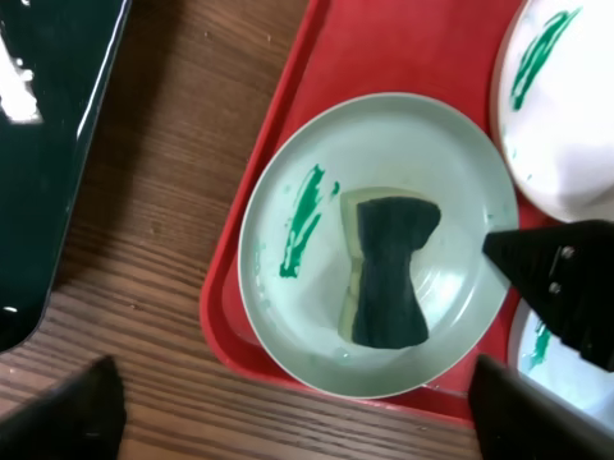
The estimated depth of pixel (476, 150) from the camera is 10.3 inches.
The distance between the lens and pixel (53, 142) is 7.9 inches.
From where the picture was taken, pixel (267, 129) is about 9.1 inches away.
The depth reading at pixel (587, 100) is 11.6 inches.
